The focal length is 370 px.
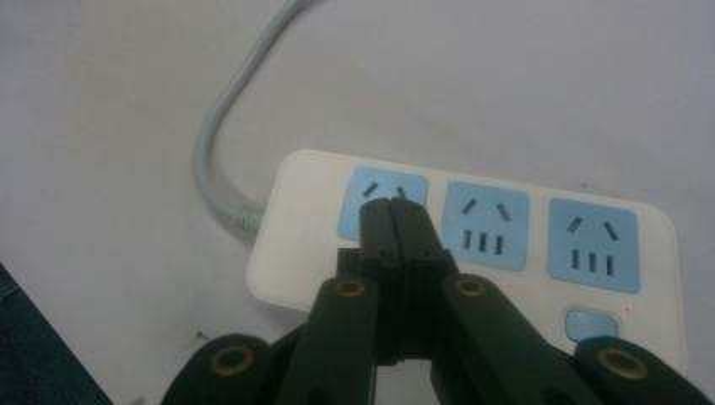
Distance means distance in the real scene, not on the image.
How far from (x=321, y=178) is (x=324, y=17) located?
5.03 inches

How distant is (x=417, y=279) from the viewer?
7.7 cm

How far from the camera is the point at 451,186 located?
15.6 centimetres

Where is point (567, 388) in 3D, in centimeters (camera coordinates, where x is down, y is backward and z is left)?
(2.4, -4.7, -2.7)

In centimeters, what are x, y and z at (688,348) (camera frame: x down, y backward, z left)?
(6.3, -15.7, -14.3)

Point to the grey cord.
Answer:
(203, 157)

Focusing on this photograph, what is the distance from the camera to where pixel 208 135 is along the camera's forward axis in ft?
0.66

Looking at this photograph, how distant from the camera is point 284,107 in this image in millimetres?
211

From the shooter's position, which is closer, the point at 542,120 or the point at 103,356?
the point at 103,356

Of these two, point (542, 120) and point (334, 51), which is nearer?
point (542, 120)

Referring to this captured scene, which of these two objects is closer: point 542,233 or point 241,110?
point 542,233

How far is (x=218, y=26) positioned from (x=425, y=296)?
0.23 metres

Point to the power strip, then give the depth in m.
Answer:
(471, 245), 0.146 m

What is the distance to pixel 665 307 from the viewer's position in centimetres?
13.4

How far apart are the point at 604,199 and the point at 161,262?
0.20 metres

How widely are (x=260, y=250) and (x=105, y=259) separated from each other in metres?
0.10

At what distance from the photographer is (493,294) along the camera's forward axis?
0.223 ft

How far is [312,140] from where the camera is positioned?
0.663 ft

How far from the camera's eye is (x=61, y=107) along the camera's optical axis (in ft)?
0.72
